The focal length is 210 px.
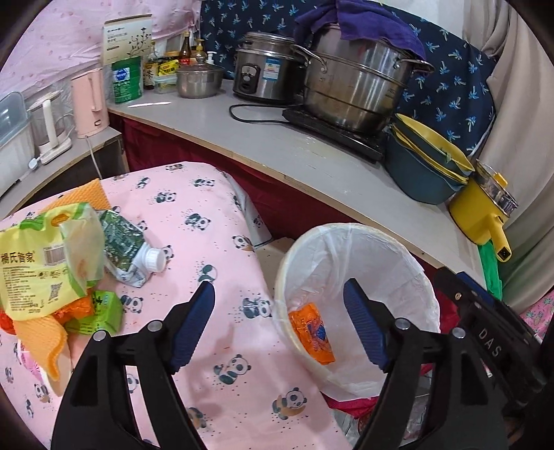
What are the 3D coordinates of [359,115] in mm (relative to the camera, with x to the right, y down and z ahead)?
(202, -270, 449)

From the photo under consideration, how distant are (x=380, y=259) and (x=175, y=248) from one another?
325 millimetres

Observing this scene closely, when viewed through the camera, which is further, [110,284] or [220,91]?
[220,91]

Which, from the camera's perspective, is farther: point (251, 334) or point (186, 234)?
point (186, 234)

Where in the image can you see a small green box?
[100, 311]

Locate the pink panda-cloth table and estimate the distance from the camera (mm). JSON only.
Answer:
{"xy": [208, 222], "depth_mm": 289}

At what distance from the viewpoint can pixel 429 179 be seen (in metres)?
0.352

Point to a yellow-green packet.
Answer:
(37, 263)

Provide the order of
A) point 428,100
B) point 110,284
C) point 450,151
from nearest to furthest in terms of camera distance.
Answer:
point 110,284 < point 450,151 < point 428,100

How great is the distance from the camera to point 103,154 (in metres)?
0.494

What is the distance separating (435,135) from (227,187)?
0.565 m

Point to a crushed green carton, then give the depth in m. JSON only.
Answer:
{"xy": [128, 249], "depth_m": 0.221}

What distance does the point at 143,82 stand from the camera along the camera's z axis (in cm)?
67.2

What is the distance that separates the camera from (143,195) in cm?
30.6

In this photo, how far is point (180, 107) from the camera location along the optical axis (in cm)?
54.1

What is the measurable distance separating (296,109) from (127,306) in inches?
22.79

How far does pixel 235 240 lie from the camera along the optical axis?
27.4 cm

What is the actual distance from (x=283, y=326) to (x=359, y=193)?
27.8cm

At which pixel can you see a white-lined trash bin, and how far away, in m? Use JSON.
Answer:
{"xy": [408, 263], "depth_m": 0.300}

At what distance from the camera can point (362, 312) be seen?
87 mm

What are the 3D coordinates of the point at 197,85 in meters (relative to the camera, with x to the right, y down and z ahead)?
(-0.278, -0.482, 0.585)

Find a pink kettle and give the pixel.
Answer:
[88, 100]

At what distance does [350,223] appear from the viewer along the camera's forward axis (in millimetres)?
325
